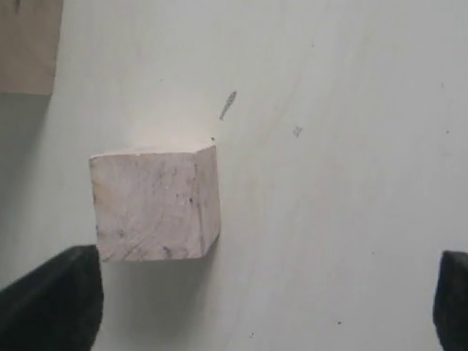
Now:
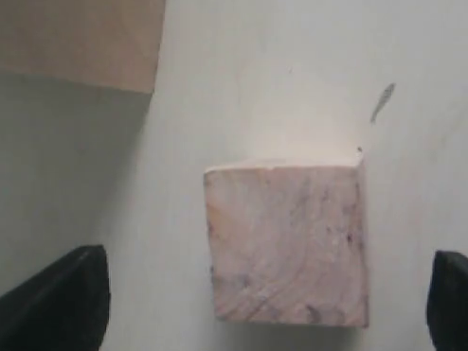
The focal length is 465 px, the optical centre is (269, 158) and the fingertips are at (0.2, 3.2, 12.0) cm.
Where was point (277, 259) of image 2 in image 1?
[143, 217]
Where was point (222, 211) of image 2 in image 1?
[103, 185]
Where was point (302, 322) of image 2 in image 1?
[160, 258]
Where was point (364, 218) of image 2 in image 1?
[206, 186]
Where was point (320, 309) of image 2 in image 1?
[172, 248]
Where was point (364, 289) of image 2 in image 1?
[200, 232]
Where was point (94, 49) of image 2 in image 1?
[3, 64]
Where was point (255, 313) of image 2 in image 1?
[128, 255]
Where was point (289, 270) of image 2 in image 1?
[151, 224]
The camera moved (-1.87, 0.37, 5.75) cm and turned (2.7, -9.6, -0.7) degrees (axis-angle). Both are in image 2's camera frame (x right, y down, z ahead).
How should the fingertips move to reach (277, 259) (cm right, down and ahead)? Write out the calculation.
In image 1: (143, 217)
Lens distortion: small
Without the rotation = (143, 217) rotated by (-2.7, 9.6, 0.7) degrees = (222, 236)
Shift in x = 222 - 277 = -55 px
Pixels from centre = 222 - 269 = -47 px
Depth = (focal length * move right - pixels from centre * move ahead) / shift = (465 * (-1.87) - (-47) * 5.75) / (-55) = (-869.55 - (-270.25)) / (-55) = -599.3 / (-55) = 10.9 cm
Right of the camera = (x - centre x) * depth / focal length = (277 - 269) * 10.9 / 465 = 0.2 cm
Down from the camera = (y - centre y) * depth / focal length = (259 - 158) * 10.9 / 465 = 2.4 cm
From the fingertips = (right, down, depth) - fingertips = (0.2, 2.4, 10.9) - (0.2, 3.2, 12.0) = (0.0, -0.8, -1.1) cm
Is that point where the fingertips would close? maybe
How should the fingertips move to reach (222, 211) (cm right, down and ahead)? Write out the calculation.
In image 1: (103, 185)
Lens distortion: small
Without the rotation = (103, 185) rotated by (-2.7, 9.6, 0.7) degrees = (186, 204)
Shift in x = 186 - 222 = -36 px
Pixels from centre = 186 - 269 = -83 px
Depth = (focal length * move right - pixels from centre * move ahead) / shift = (465 * (-1.87) - (-83) * 5.75) / (-36) = (-869.55 - (-477.25)) / (-36) = -392.3 / (-36) = 10.9 cm
Right of the camera = (x - centre x) * depth / focal length = (222 - 269) * 10.9 / 465 = -1.1 cm
Down from the camera = (y - centre y) * depth / focal length = (211 - 158) * 10.9 / 465 = 1.2 cm
From the fingertips = (right, down, depth) - fingertips = (-1.1, 1.2, 10.9) - (0.2, 3.2, 12.0) = (-1.3, -2.0, -1.1) cm
Is that point where the fingertips would close? no
